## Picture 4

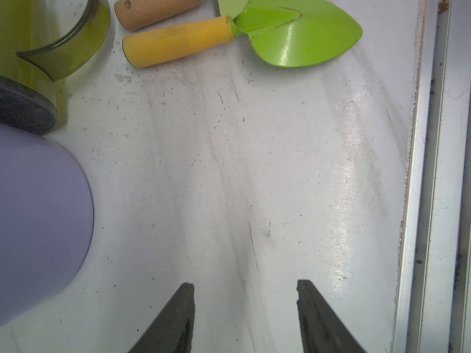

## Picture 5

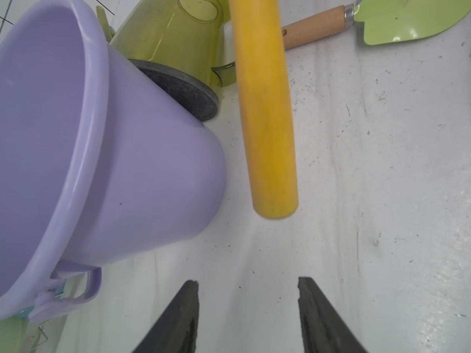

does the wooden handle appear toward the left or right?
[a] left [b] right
[b] right
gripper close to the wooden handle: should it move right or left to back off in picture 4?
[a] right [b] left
[a] right
